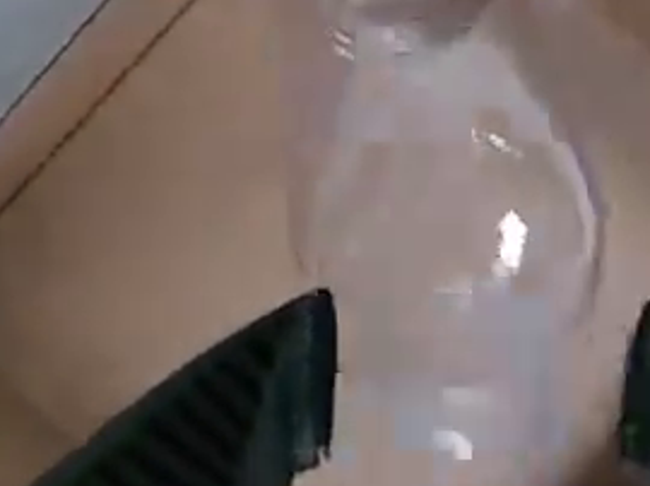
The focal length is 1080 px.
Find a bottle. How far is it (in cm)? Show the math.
Position in the image: (446, 208)
Edges: (302, 164), (578, 154)
Span in the image = sqrt((578 - 302)**2 + (164 - 154)**2) = 276 px
Actual span ~ 5.8 cm
Depth = focal length * actual span / span in the image = 1080 * 5.8 / 276 = 22.7 cm
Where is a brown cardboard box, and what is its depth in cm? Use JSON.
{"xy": [109, 236], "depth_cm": 22.7}
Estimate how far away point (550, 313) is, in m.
0.233
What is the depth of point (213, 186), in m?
0.226
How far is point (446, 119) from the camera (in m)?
0.226
